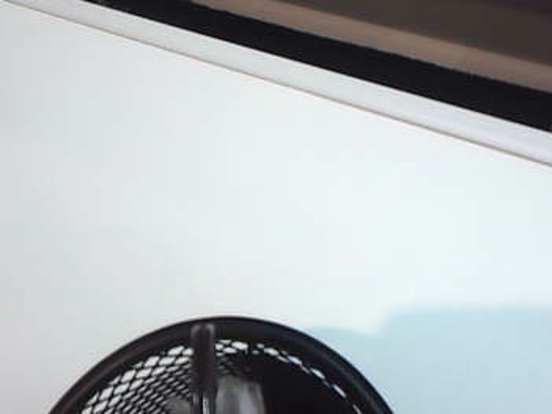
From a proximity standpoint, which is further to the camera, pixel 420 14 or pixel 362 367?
pixel 420 14

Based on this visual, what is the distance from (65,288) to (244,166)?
9.1 centimetres

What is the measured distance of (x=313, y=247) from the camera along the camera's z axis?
283 millimetres

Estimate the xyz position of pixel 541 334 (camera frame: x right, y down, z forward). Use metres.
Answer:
(0.090, 0.043, 0.248)

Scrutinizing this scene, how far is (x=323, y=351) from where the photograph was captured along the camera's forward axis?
16.1 cm

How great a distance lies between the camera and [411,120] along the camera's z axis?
0.301m

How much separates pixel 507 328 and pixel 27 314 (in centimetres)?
18.9

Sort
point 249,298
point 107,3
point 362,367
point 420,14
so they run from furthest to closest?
point 107,3, point 420,14, point 249,298, point 362,367

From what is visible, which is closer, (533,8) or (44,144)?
(533,8)

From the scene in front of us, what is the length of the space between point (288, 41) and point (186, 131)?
66 mm

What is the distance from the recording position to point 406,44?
32.1 cm

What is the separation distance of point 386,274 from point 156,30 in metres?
0.181

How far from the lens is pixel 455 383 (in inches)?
9.73

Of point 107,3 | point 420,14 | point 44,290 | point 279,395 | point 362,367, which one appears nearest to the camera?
point 279,395

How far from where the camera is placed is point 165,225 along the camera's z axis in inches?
12.02

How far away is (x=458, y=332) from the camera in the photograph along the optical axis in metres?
0.255

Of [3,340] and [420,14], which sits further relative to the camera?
[420,14]

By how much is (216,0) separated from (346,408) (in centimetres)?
26.0

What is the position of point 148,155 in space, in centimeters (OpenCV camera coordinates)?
(-5.8, -2.4, 32.6)

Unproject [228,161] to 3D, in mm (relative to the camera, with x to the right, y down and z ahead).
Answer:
(-21, -20, 313)

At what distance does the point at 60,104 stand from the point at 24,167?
1.48 inches

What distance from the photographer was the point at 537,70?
29.8 cm

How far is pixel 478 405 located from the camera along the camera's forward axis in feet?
0.795
